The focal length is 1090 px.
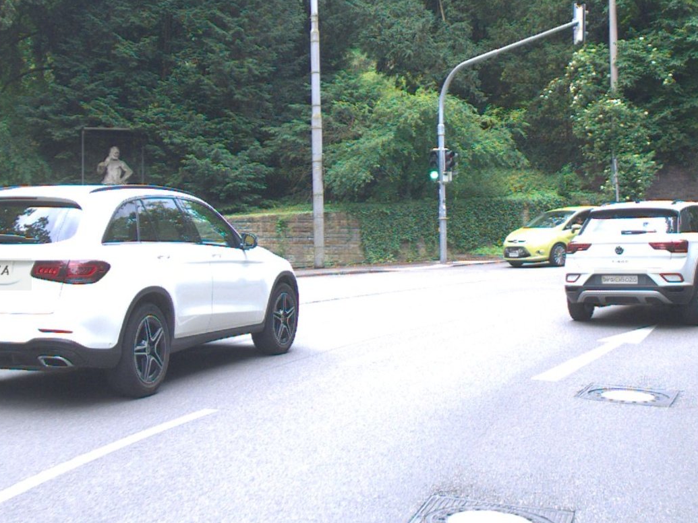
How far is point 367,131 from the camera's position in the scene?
34.4m

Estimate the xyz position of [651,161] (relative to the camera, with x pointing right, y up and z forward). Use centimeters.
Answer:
(992, 312, 3541)

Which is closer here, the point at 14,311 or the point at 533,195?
the point at 14,311

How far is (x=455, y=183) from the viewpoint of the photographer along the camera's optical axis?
38.5 meters

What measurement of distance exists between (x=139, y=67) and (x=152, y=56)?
1105mm

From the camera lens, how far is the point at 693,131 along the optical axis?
3841 centimetres

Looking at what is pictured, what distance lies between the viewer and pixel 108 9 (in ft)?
114

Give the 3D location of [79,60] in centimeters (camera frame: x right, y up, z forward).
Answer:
(-871, 619, 3506)

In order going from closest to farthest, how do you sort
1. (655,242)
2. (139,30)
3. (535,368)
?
1. (535,368)
2. (655,242)
3. (139,30)

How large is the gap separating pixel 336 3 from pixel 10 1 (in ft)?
49.2

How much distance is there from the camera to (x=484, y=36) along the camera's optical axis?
43.0 metres

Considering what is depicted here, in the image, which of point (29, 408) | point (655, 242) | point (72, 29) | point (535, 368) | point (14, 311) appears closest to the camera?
point (14, 311)

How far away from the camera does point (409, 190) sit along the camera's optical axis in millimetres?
34090

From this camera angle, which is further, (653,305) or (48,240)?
(653,305)

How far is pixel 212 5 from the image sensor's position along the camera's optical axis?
113 feet

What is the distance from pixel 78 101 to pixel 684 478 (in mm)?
30766

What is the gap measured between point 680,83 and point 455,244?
10.3 meters

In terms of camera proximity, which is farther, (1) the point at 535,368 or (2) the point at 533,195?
(2) the point at 533,195

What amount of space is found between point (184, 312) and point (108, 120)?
25.7 meters

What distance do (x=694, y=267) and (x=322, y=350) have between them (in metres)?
4.97

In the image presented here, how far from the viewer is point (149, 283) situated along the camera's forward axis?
8.69m

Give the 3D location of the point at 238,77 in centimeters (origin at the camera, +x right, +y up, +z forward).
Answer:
(-353, 561, 3457)

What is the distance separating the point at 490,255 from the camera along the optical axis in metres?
32.9
